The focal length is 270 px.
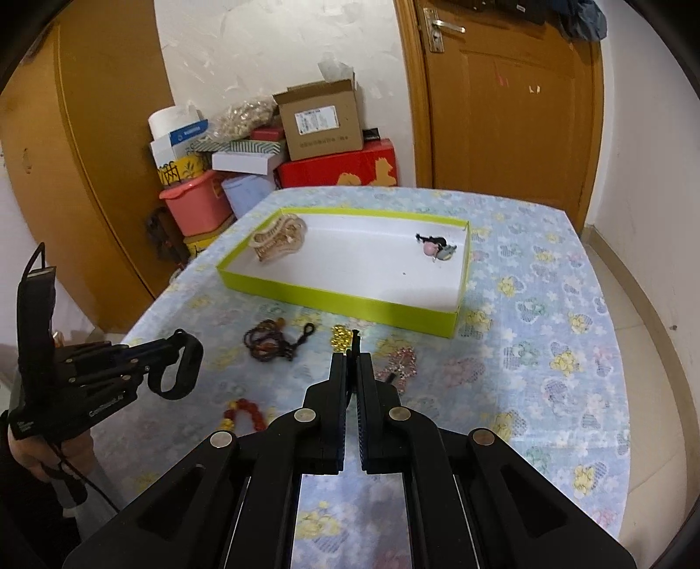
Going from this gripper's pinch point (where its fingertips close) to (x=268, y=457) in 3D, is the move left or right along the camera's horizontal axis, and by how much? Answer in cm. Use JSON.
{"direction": "left", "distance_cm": 2.1}

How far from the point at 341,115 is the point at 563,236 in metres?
0.703

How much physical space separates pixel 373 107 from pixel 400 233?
748 mm

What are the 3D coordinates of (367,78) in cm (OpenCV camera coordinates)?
(6.8, -74.8, 71.7)

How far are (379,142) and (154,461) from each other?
996mm

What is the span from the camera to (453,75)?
0.638 m

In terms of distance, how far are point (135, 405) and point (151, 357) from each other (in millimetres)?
97

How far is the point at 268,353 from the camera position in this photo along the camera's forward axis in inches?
9.06

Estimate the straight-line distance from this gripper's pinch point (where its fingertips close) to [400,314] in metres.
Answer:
0.103

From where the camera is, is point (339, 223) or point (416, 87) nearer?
point (339, 223)

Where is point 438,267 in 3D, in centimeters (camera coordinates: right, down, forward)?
(9.9, -2.8, 28.3)

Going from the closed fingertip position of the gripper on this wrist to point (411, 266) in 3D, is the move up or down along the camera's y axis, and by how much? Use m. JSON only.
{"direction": "up", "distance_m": 0.067}

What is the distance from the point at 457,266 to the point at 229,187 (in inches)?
30.91

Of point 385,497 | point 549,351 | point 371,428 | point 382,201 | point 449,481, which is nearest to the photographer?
point 449,481

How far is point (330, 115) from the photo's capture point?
2.304ft

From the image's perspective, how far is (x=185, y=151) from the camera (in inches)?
28.79

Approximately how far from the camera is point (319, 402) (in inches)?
3.39

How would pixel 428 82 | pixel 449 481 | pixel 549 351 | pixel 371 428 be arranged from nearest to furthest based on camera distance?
pixel 449 481
pixel 371 428
pixel 549 351
pixel 428 82

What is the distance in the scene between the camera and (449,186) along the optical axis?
94.7cm

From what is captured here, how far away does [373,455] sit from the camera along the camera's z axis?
64 millimetres

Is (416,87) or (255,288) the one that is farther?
(416,87)

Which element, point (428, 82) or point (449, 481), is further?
point (428, 82)

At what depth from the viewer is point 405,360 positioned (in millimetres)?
212

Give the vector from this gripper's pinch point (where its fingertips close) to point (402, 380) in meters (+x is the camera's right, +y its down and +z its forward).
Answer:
(0.041, 0.031, 0.070)

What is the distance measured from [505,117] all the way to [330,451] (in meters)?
1.110

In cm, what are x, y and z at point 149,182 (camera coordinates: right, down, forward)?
(-71.3, -39.7, 71.1)

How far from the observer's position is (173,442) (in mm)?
176
